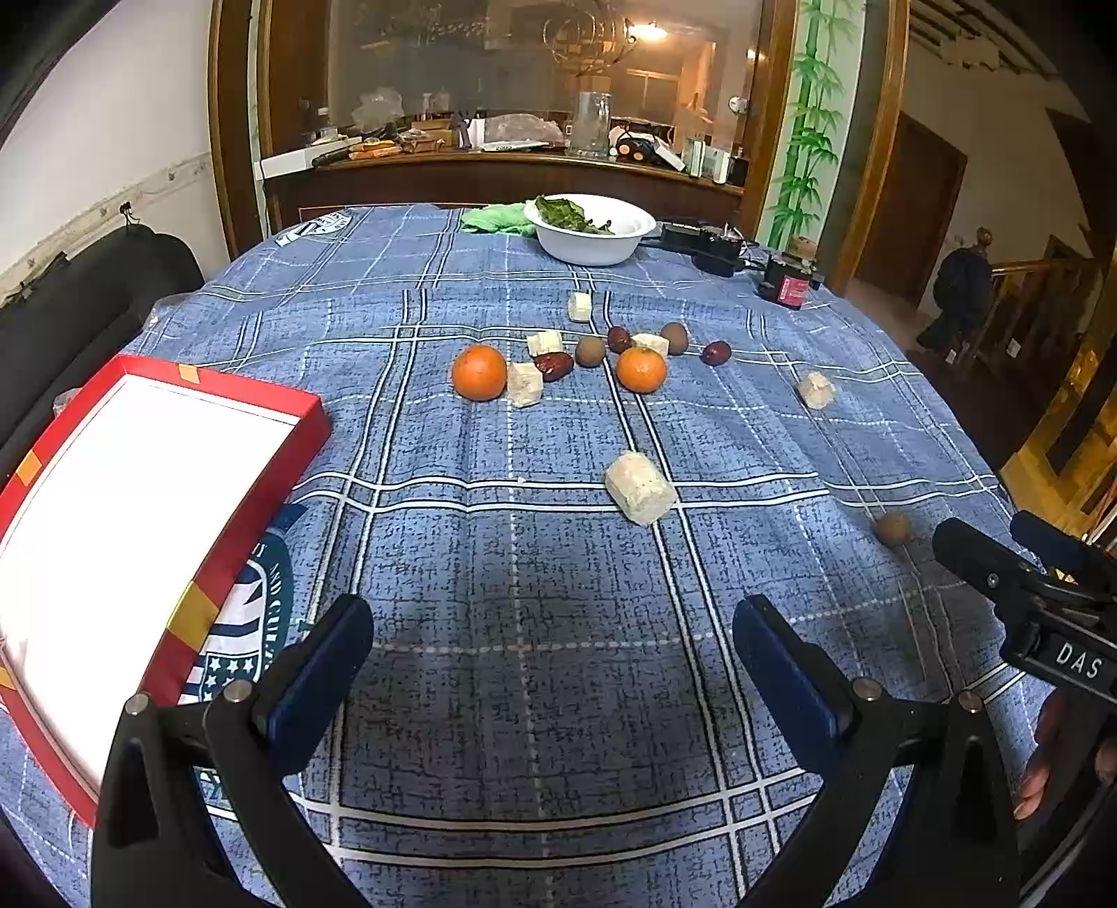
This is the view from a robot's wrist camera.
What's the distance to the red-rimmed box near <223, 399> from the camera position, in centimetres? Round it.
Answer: approx. 22cm
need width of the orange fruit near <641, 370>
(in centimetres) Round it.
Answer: approx. 3cm
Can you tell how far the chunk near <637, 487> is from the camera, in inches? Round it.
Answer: approx. 7in
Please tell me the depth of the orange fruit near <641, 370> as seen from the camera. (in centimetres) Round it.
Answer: approx. 26cm
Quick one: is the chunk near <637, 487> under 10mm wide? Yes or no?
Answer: no
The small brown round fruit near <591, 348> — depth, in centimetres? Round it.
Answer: approx. 28cm
